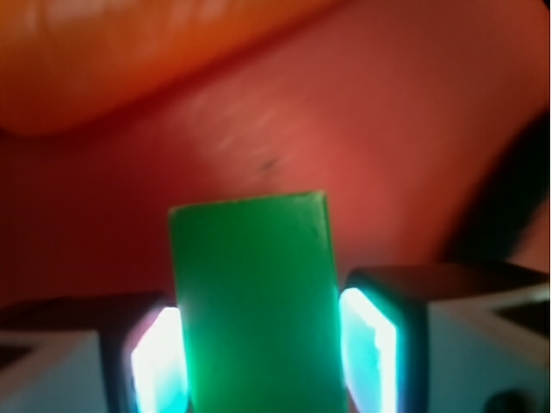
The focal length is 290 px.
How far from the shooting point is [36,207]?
0.233 feet

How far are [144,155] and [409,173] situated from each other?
0.08m

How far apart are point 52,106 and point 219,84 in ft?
0.14

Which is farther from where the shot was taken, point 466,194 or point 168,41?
point 466,194

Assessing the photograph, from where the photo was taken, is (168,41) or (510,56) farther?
(510,56)

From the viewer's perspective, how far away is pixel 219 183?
7.9cm

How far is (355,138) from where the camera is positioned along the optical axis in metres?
0.09

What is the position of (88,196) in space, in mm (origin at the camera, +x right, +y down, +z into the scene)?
(-46, -4, 73)

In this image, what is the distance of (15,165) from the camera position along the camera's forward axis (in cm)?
6.8

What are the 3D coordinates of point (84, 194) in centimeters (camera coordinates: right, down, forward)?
(-4.7, -0.4, 7.3)

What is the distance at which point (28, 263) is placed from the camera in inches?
2.89

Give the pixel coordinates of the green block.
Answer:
(256, 301)

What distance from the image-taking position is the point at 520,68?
9.2cm

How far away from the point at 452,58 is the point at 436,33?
10 millimetres

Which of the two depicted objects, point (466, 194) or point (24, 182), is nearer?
point (24, 182)

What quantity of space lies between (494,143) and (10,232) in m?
0.15

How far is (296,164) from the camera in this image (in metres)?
0.08

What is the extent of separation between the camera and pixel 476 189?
0.10 meters
